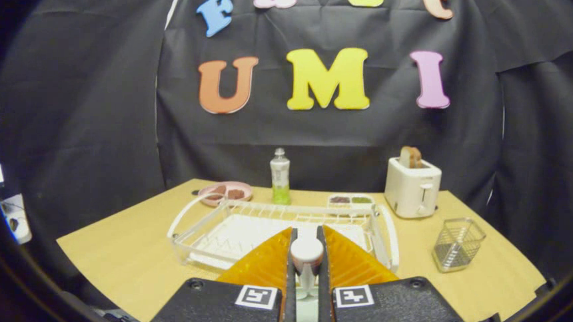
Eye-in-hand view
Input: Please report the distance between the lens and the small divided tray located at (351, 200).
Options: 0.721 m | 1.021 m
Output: 0.721 m
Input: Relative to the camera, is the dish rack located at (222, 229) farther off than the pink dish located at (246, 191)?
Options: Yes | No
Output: No
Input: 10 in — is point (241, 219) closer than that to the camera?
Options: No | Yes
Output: No
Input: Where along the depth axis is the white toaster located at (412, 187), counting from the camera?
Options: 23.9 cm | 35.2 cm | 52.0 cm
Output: 52.0 cm
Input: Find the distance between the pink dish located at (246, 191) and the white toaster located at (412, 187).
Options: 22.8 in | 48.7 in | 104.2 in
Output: 22.8 in
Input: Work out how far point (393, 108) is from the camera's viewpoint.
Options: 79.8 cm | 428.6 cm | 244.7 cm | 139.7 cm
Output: 79.8 cm
